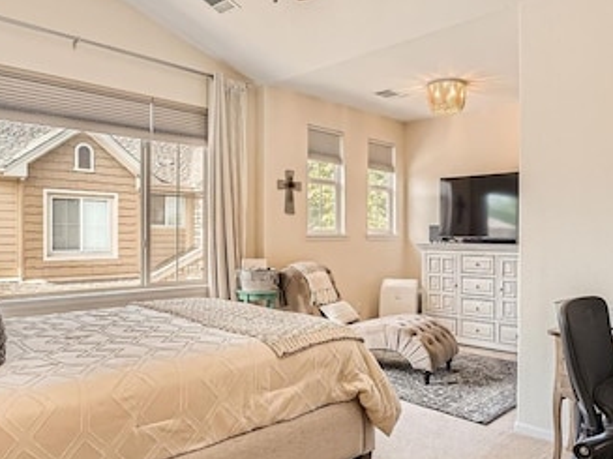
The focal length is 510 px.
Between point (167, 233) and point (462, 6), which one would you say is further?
point (167, 233)

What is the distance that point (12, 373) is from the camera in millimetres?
1859

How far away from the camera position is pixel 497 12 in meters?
3.25

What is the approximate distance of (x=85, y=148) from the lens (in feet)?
14.5

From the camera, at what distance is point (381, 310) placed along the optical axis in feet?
19.7

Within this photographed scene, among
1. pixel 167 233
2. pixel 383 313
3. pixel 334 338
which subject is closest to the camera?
pixel 334 338

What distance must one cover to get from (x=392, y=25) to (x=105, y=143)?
2530 mm

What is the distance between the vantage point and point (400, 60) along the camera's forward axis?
4301mm

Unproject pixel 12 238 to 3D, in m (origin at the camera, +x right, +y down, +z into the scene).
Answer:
(-2.11, 0.07, 4.04)

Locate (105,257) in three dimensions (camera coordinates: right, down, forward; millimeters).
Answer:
(-1640, 236, 4525)

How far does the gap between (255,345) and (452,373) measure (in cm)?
266

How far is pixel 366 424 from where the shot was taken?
2554 mm

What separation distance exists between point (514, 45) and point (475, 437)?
2858mm

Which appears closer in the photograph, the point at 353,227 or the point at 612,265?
the point at 612,265

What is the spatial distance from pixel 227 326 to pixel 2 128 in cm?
258

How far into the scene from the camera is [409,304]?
580cm

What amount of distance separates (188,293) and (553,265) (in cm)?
318

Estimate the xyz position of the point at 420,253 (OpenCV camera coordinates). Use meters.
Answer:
(1.45, 0.30, 6.25)

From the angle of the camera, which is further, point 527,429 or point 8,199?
point 8,199

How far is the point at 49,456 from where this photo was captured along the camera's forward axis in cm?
164

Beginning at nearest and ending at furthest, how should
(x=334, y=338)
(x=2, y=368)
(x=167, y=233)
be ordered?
1. (x=2, y=368)
2. (x=334, y=338)
3. (x=167, y=233)

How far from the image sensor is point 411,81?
4.86 m

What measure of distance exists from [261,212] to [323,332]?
2844 millimetres
